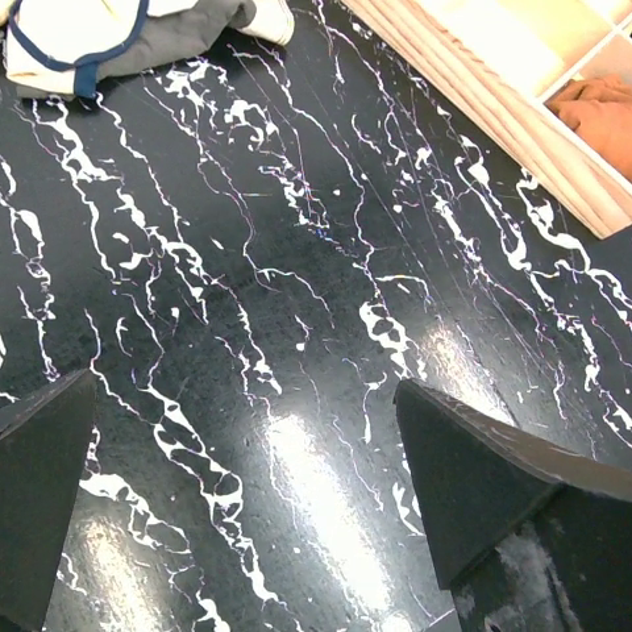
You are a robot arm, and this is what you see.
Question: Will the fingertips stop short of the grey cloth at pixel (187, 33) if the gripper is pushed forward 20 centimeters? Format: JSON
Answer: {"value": true}

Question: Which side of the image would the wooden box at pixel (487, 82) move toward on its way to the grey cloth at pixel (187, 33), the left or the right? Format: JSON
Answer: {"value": "left"}

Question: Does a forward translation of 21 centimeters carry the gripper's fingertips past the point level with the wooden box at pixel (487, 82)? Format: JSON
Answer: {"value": false}

